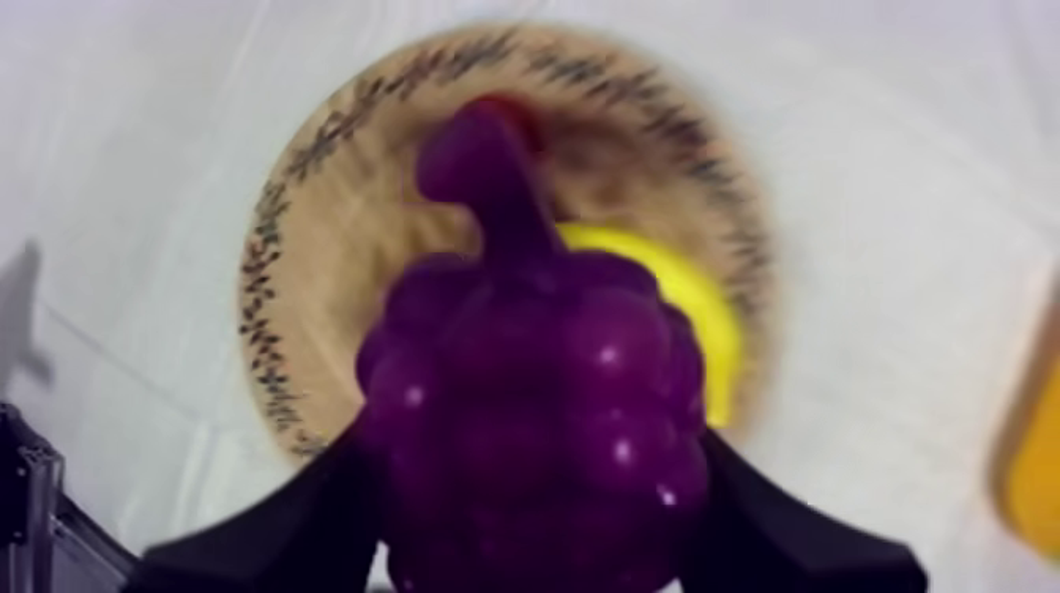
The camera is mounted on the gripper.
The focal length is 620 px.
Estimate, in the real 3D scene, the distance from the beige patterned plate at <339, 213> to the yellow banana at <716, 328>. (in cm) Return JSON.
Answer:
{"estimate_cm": 21.6}
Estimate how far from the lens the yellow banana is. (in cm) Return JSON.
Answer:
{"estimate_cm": 28.8}
